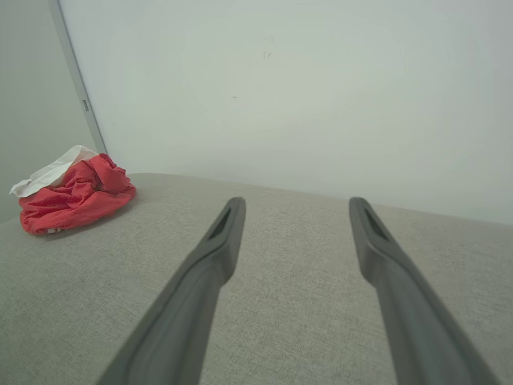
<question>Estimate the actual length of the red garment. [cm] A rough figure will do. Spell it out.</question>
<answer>Seventeen centimetres.</answer>
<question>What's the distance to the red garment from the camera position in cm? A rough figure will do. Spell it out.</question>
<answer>Forty-two centimetres.</answer>
